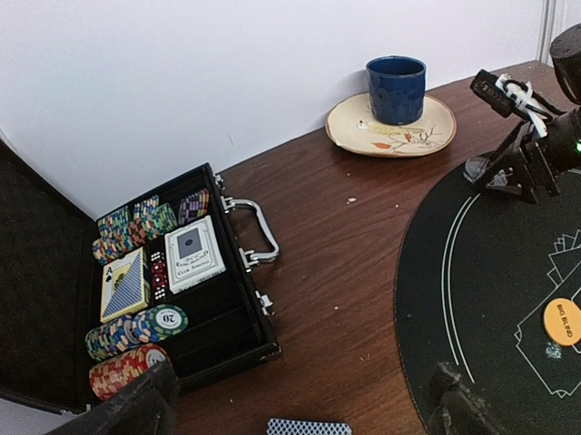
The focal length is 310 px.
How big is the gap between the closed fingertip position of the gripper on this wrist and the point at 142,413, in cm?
5.2

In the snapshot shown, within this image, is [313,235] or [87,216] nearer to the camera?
[313,235]

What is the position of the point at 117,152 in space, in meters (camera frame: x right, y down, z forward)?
(-0.264, -0.109, 0.384)

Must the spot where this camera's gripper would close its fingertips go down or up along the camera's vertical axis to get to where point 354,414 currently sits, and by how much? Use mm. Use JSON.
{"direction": "down", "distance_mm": 98}

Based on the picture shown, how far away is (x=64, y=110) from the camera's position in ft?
1.01

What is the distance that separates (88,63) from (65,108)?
69 mm

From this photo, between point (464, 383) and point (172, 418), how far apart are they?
9.6 cm

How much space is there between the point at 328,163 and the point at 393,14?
0.934 ft

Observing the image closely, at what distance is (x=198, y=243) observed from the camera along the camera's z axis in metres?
0.33

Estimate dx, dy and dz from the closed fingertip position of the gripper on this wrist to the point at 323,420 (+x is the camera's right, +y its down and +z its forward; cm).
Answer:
(1.9, 10.4, 12.1)

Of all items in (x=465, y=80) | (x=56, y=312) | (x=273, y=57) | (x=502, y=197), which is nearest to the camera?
(x=56, y=312)

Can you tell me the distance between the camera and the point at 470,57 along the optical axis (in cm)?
51.0

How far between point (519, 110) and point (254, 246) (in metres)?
0.33

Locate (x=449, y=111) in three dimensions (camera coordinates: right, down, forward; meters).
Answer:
(0.232, -0.177, 0.408)

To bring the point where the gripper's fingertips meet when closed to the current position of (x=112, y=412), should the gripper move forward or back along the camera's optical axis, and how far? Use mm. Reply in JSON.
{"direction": "back", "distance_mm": 35}

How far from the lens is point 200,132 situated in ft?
1.39

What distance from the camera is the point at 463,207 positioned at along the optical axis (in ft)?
1.05

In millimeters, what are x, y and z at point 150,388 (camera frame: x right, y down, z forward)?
(-44, 48, 75)

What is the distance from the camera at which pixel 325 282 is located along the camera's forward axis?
0.30 metres

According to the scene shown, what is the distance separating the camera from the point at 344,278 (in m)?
0.30

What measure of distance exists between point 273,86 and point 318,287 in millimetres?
303

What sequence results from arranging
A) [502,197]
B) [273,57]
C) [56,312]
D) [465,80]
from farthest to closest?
[465,80], [273,57], [502,197], [56,312]

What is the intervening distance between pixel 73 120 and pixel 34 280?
0.719 feet

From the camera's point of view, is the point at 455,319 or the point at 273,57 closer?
the point at 455,319

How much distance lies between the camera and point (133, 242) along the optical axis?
35.2 centimetres

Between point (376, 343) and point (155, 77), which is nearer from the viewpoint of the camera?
point (376, 343)

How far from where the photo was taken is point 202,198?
372mm
